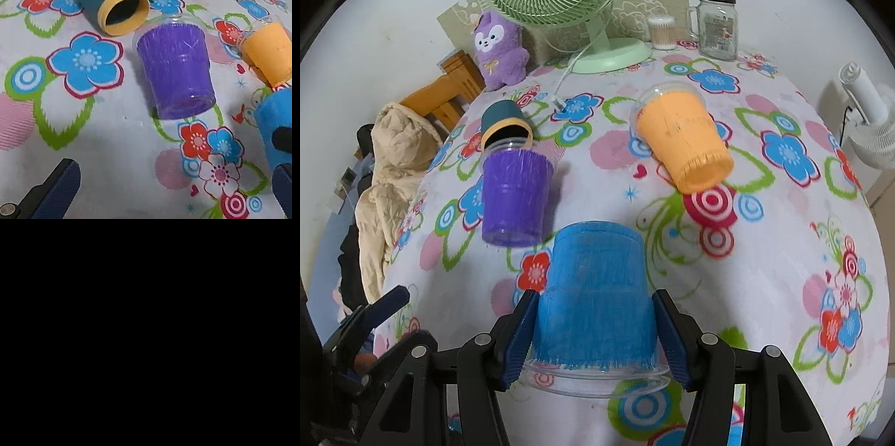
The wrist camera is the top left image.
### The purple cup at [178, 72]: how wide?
Approximately 6.0 cm.

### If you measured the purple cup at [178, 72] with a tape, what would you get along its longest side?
Approximately 8.8 cm.

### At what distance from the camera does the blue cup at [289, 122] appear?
Approximately 17.2 cm.

